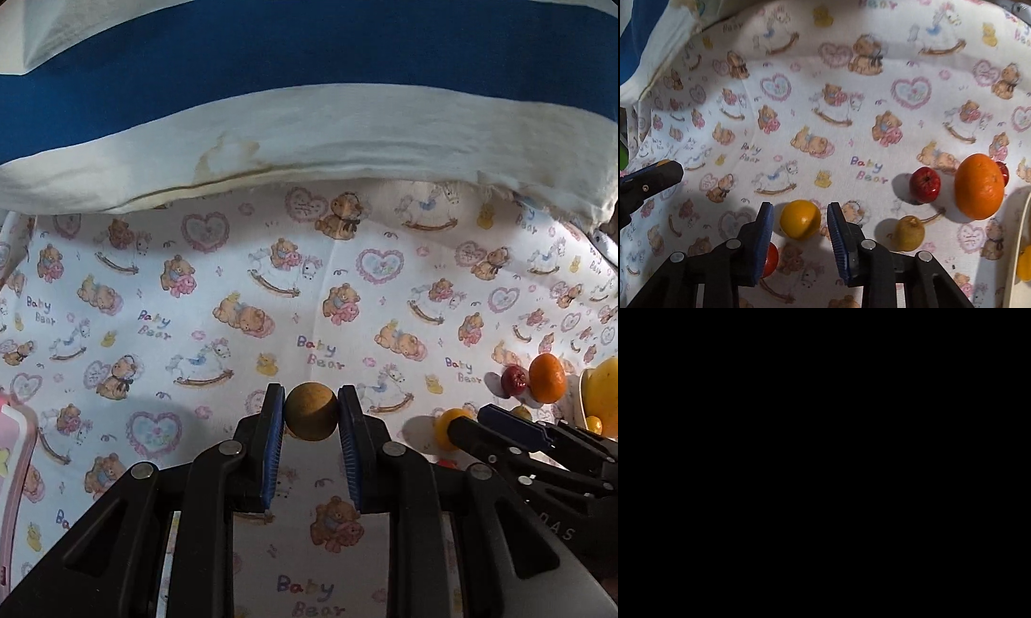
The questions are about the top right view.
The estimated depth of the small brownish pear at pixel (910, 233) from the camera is 100 millimeters.
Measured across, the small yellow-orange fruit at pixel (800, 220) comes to 28 millimeters.
